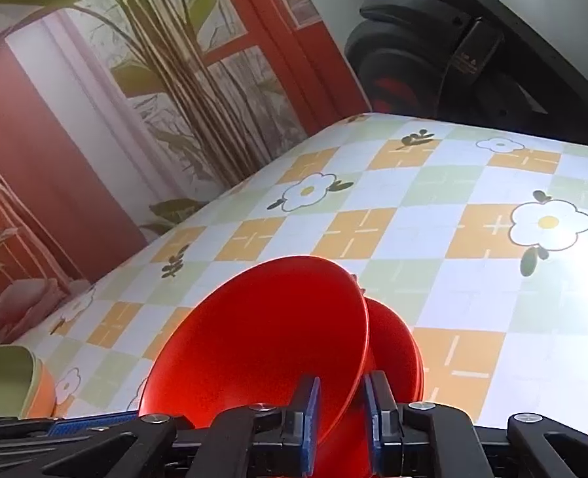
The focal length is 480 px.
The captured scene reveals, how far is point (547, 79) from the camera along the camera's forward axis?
1.754 feet

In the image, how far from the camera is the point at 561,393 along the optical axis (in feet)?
0.663

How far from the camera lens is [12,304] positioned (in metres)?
0.666

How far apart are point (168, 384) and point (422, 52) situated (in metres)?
0.659

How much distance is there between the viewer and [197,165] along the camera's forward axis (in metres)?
0.715

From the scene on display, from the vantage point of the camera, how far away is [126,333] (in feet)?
1.450

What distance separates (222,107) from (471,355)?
1.812 ft

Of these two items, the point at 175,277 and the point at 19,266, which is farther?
the point at 19,266

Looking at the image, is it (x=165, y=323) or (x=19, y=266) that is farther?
(x=19, y=266)

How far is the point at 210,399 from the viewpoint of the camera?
207mm

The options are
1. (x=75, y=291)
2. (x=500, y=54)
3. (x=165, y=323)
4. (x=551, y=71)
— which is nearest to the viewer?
(x=165, y=323)

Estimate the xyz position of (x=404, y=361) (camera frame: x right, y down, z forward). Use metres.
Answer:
(0.041, 0.046, 0.177)

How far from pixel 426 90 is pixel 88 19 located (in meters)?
0.532

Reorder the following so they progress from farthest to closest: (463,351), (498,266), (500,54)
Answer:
(500,54), (498,266), (463,351)

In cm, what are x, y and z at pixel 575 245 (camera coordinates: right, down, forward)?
(17.3, 0.2, 26.8)

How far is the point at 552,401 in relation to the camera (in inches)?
7.95

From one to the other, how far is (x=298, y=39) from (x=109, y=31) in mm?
276

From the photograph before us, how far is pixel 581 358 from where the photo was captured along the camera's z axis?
0.210 m

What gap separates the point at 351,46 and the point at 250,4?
0.849 feet

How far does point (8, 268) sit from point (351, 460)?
0.678 metres

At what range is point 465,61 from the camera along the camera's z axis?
1.978 feet

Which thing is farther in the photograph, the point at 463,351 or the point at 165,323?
the point at 165,323

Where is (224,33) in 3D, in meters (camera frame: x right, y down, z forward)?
(-0.102, -0.294, 0.652)
